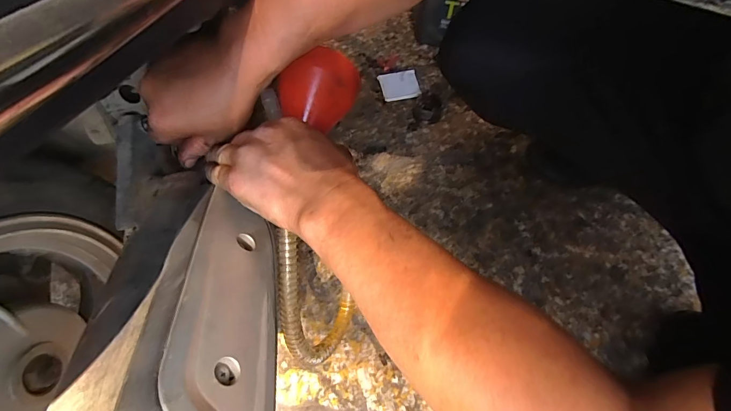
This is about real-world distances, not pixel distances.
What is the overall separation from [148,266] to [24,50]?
20.6cm

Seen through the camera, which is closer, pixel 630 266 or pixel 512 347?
pixel 512 347

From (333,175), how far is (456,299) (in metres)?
0.123

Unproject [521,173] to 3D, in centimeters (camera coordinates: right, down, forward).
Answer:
(27.7, -5.8, 69.1)

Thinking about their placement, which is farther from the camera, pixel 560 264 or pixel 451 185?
pixel 451 185

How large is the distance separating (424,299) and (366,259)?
43 millimetres

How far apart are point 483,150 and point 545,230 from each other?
0.594ft

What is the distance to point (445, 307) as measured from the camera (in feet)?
0.688

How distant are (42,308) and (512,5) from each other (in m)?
0.551

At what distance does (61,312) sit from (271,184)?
26.0cm

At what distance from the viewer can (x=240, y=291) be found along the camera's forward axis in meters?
0.272

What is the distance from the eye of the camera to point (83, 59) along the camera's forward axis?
0.132 metres

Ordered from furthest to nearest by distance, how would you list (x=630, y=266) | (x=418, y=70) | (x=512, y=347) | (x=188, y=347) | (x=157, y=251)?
(x=418, y=70) > (x=630, y=266) > (x=157, y=251) > (x=188, y=347) > (x=512, y=347)

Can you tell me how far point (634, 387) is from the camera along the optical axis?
0.177 m

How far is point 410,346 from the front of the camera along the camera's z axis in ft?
0.690

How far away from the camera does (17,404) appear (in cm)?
32.0

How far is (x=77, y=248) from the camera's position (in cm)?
40.0

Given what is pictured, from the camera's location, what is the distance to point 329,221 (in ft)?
0.846

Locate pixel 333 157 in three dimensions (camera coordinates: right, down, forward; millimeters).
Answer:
(-25, -37, 299)

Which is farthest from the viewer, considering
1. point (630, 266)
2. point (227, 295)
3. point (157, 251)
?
point (630, 266)

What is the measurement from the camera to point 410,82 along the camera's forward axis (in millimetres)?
792

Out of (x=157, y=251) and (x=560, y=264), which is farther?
(x=560, y=264)

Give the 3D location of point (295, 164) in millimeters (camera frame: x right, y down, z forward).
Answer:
(-51, -30, 286)
